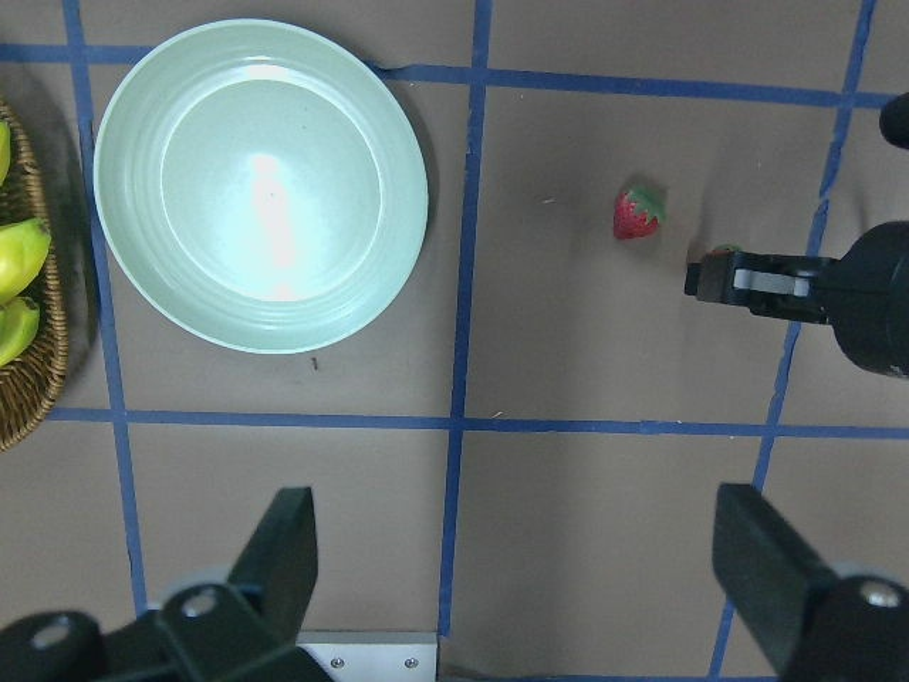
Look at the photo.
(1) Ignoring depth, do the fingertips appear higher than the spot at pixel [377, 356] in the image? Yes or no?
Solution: No.
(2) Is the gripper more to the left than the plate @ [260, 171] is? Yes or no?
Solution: No
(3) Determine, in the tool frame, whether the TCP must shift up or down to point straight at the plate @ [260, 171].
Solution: Up.
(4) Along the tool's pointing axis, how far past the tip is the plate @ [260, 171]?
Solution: Roughly 10.7 inches.
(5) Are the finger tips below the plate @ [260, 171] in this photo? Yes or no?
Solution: Yes.
